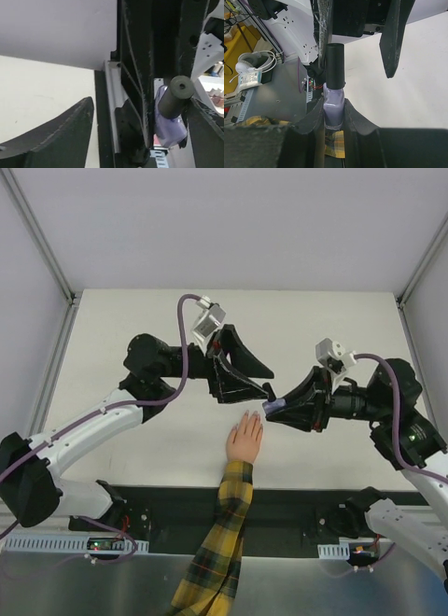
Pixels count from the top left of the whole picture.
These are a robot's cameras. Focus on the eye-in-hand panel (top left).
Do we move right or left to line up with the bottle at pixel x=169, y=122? right
